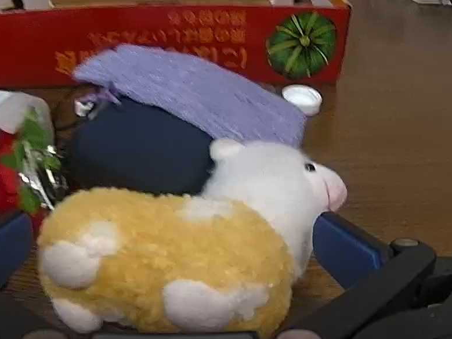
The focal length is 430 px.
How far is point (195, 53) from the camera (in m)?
0.339
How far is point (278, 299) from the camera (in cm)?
12.7
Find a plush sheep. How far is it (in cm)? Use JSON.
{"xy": [216, 260], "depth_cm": 12.6}
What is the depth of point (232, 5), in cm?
31.7
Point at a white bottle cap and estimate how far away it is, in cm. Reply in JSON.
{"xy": [306, 98], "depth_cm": 31.5}
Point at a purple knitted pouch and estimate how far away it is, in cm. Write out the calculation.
Pixel: (223, 103)
Endpoints: (100, 53), (302, 137)
Size in the image = sqrt((302 - 100)**2 + (137 - 53)**2) = 219 px
Real size ~ 14.0 cm
Distance = focal length * real size / size in the image = 430 * 14.0 / 219 = 27.5 cm
